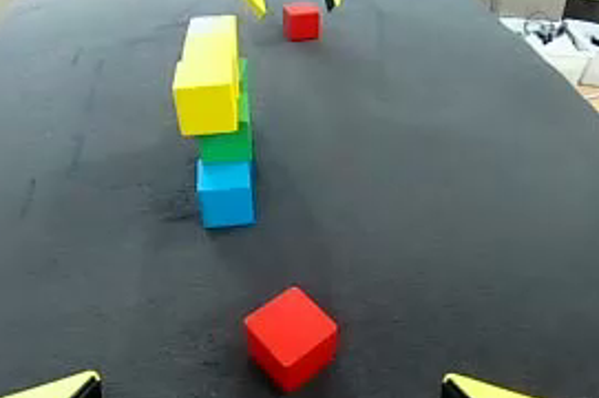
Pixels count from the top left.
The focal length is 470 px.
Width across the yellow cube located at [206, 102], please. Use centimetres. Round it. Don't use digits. three centimetres
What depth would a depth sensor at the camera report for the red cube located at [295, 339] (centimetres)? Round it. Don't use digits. nineteen centimetres
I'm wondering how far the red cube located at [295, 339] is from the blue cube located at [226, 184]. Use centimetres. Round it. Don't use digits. ten centimetres
